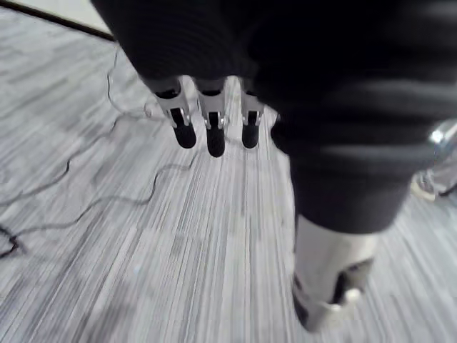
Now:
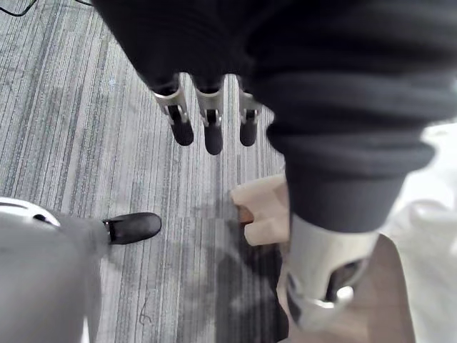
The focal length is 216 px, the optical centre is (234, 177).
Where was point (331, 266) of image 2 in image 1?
on the gripper
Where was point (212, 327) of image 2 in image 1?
out of view
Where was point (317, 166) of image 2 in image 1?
on the gripper
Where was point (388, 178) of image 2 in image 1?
on the gripper
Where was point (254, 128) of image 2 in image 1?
on the gripper
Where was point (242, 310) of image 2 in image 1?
out of view
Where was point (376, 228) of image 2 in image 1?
on the gripper
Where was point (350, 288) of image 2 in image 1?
on the gripper
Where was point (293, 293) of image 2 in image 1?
on the gripper
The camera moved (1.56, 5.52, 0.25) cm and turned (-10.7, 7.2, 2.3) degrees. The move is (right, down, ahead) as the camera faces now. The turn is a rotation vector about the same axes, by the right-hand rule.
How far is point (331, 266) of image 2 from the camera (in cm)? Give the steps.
In image 1: it moves with the camera, so can't triangulate
Depth ≈ 8.1 cm
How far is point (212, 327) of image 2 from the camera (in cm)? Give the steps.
In image 1: out of view, so can't triangulate
Depth ≈ 56.5 cm
